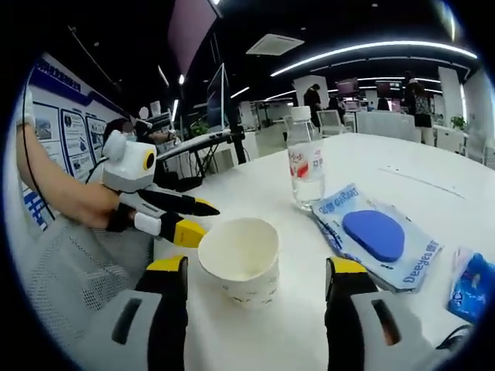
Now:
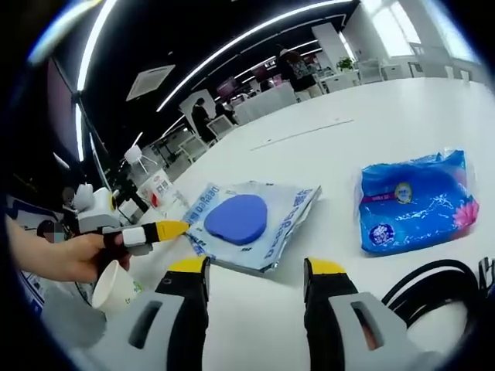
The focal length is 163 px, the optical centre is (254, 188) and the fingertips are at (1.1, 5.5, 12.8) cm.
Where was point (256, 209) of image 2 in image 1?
[397, 235]
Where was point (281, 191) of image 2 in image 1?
[417, 231]
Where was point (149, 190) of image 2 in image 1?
[305, 158]
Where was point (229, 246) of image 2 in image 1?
[369, 256]
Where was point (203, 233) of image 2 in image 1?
[340, 229]
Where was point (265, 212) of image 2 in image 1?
[403, 241]
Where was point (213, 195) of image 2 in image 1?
[351, 196]
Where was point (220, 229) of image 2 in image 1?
[361, 236]
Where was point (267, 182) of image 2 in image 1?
[407, 216]
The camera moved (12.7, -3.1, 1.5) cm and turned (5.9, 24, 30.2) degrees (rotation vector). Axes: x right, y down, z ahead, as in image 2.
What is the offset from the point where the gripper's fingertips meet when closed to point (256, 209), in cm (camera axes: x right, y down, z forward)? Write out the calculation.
Match in image 1: (397, 235)
Lens distortion: too large to triangulate
Estimated depth ~ 19.9 cm
Right of the camera = (x - centre x) * depth / focal length = (256 - 254) * 19.9 / 163 = 0.2 cm
Down from the camera = (y - centre y) * depth / focal length = (209 - 188) * 19.9 / 163 = 2.6 cm
From the fingertips = (right, down, depth) - fingertips = (0.2, 2.6, 19.9) - (1.1, 5.5, 12.8) = (-0.9, -2.9, 7.1) cm
Between the fingers? no
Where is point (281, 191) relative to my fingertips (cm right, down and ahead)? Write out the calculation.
Match in image 1: (417, 231)
Lens distortion: too large to triangulate
Estimated depth ~ 20.3 cm
Right of the camera = (x - centre x) * depth / focal length = (281 - 254) * 20.3 / 163 = 3.4 cm
Down from the camera = (y - centre y) * depth / focal length = (191 - 188) * 20.3 / 163 = 0.4 cm
From the fingertips = (right, down, depth) - fingertips = (3.4, 0.4, 20.3) - (1.1, 5.5, 12.8) = (2.3, -5.1, 7.5) cm
Between the fingers? no
